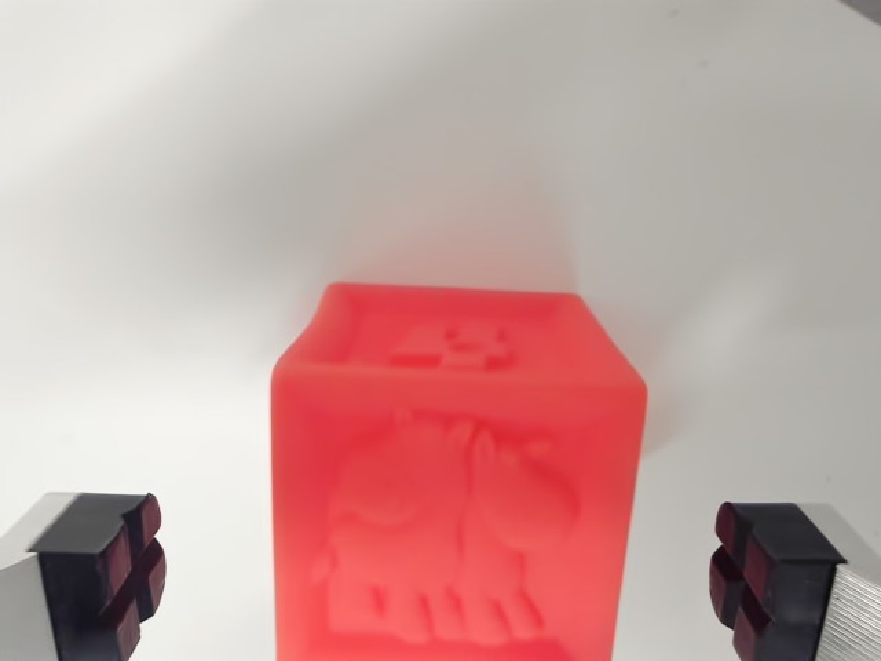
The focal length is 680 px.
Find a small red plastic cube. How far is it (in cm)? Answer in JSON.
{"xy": [457, 427], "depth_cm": 10.3}
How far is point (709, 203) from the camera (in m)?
0.139
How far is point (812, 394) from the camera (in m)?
0.151
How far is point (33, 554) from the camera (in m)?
0.083
